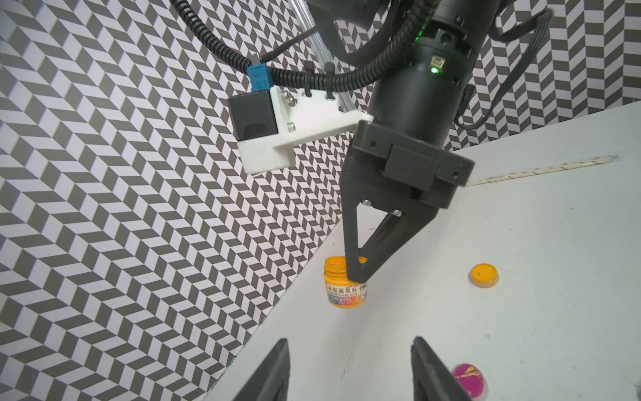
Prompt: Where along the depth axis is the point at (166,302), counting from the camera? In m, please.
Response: 0.432 meters.

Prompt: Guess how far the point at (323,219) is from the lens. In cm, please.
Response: 68.9 centimeters.

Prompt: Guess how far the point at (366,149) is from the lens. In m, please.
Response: 0.119 meters.

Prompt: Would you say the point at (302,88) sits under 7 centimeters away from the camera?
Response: No.

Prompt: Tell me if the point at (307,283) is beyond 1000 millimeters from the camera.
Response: No.

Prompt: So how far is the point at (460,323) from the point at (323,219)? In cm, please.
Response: 46.7 centimeters.

